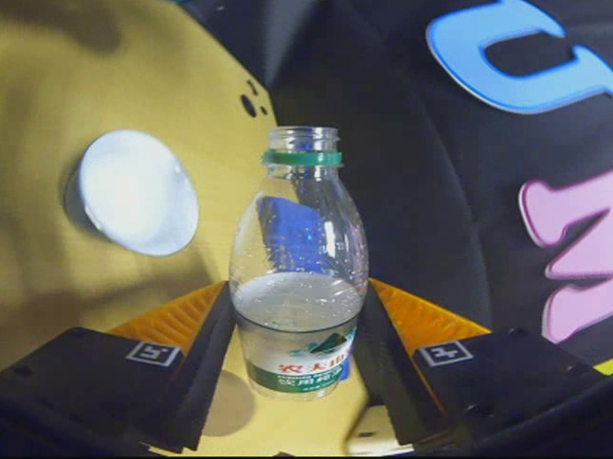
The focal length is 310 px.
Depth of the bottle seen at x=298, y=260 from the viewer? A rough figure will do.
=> about 4 inches
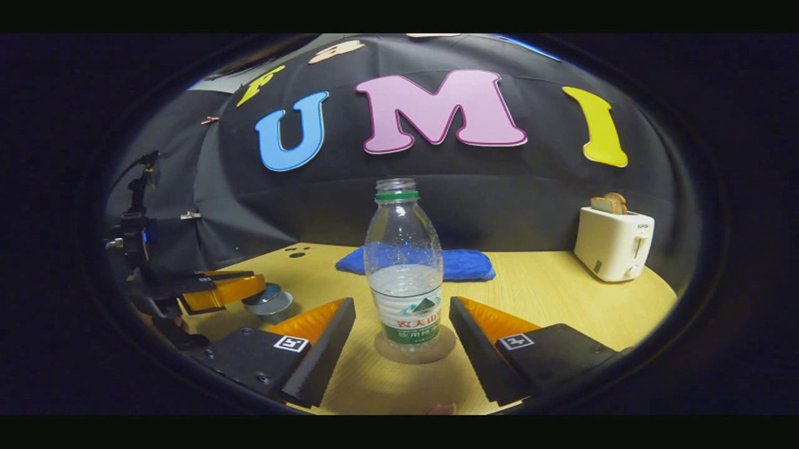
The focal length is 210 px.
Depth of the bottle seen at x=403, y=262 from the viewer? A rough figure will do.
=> about 7 inches
